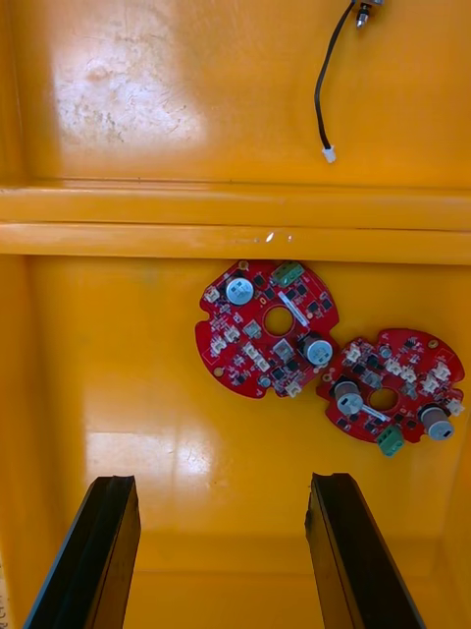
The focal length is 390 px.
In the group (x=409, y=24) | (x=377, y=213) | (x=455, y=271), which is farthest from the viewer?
(x=455, y=271)

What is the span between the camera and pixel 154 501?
0.297 meters

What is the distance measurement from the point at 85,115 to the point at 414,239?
0.193m

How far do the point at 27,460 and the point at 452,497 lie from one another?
0.315 metres

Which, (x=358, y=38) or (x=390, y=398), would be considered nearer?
(x=358, y=38)

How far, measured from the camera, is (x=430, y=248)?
0.580 ft

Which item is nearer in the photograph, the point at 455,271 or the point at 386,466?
the point at 455,271

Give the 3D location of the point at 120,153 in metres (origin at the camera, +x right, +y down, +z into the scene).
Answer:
(-0.063, -0.090, 0.229)

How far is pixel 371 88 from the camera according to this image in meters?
0.217

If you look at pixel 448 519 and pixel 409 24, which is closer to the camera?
pixel 409 24

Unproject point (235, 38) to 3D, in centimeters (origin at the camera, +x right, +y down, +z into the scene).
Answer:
(0.5, -14.8, 21.1)

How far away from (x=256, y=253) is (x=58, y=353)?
164 mm

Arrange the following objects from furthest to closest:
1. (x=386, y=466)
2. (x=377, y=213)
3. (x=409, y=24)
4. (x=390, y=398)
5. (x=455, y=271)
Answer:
(x=386, y=466) → (x=390, y=398) → (x=455, y=271) → (x=409, y=24) → (x=377, y=213)

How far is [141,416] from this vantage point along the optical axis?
0.903 feet

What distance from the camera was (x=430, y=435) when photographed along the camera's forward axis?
0.830 feet

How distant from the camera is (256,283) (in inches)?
9.48

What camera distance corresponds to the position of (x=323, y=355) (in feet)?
0.783

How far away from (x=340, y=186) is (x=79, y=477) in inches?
10.90

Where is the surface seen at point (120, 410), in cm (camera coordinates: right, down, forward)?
(-7.6, 7.5, 27.4)

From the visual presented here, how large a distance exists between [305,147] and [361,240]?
8.1 centimetres

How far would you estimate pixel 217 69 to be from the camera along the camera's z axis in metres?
0.215

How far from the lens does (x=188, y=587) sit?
311 mm

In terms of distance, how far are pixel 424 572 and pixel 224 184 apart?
34.7 centimetres
